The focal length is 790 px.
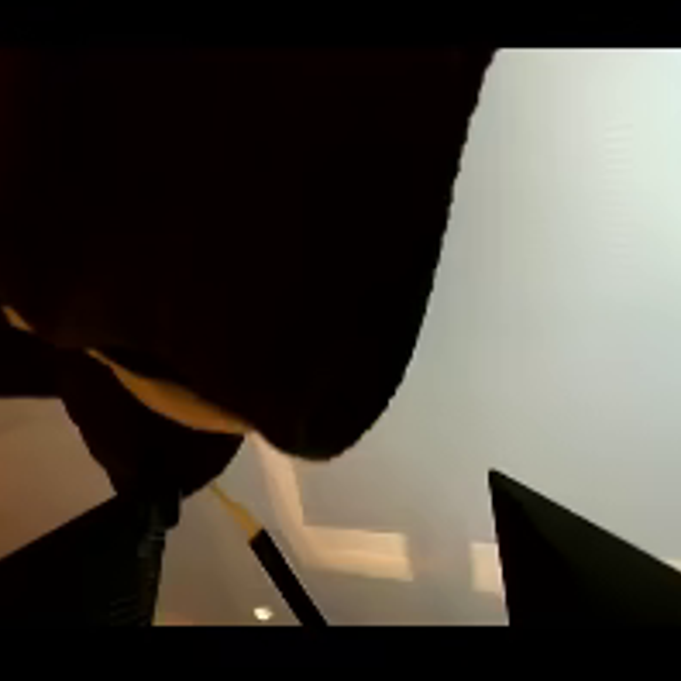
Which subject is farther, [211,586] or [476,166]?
[211,586]

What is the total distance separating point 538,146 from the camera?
201 millimetres

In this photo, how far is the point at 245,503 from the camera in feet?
0.991

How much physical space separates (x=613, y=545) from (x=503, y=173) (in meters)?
0.109

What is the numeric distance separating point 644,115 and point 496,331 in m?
0.064

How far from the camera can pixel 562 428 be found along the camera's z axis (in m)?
0.213

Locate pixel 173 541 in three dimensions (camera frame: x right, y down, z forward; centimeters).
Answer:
(-7.3, 8.8, 33.7)

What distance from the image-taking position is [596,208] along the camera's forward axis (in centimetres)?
19.6

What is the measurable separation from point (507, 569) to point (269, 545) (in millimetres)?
161

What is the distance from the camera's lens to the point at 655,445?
20.0cm

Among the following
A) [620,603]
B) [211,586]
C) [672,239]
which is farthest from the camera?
[211,586]

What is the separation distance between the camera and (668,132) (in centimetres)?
18.5

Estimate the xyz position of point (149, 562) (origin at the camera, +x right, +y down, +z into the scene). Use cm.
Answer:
(-3.6, 4.2, 14.6)

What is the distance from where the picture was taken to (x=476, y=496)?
0.771 feet

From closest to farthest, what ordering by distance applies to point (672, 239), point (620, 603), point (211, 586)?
point (620, 603), point (672, 239), point (211, 586)

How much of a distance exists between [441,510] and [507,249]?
8.4 cm

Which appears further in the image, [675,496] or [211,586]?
[211,586]

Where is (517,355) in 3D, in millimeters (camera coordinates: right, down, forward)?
(48, 4, 216)

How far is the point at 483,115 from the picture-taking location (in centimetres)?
20.8

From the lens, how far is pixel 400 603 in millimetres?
264

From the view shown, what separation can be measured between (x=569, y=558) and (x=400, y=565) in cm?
14.1

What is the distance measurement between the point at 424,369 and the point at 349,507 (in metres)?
0.062

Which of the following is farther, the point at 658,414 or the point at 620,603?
the point at 658,414
